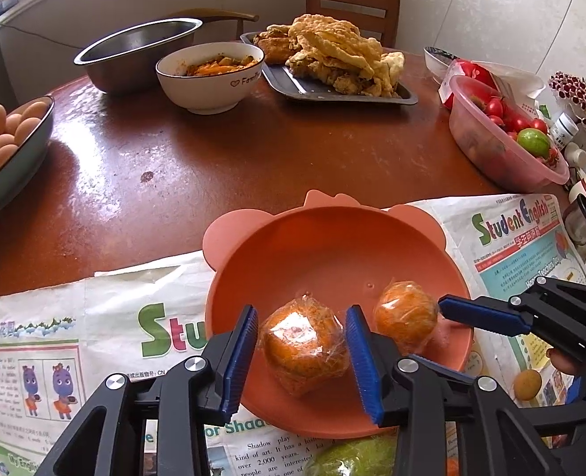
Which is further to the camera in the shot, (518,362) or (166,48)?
(166,48)

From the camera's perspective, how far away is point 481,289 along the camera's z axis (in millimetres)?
180

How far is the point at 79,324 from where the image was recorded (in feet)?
0.419

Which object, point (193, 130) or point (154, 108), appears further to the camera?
point (154, 108)

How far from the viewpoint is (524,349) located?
6.07 inches

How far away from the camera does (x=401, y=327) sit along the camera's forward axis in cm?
13.0

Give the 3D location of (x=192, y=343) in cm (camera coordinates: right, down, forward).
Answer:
(-5.6, 5.8, 13.7)

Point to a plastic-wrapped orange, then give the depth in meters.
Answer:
(302, 351), 0.113 meters

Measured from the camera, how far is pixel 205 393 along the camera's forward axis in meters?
0.068

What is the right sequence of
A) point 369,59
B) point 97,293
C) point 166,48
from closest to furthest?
point 97,293 → point 166,48 → point 369,59

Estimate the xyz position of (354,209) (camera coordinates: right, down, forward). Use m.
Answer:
(0.040, -0.019, 0.173)

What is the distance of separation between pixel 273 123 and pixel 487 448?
0.940 ft

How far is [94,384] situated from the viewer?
112 mm

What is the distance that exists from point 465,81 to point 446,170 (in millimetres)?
180

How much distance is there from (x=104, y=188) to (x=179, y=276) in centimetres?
12.1

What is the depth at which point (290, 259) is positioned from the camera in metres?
0.166

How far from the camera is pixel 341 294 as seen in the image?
164 millimetres

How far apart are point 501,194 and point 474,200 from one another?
51 millimetres
